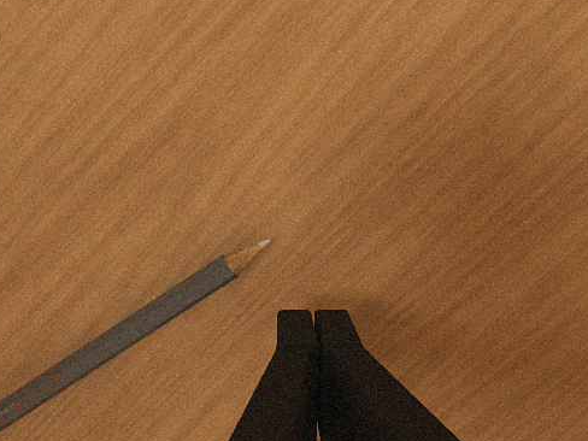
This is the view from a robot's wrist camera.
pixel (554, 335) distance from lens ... 12.1 centimetres
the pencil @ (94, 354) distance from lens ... 10.2 centimetres
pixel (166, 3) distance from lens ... 9.3 centimetres
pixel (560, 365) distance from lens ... 12.4 centimetres
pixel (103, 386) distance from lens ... 11.2 centimetres
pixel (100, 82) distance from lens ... 9.5 centimetres
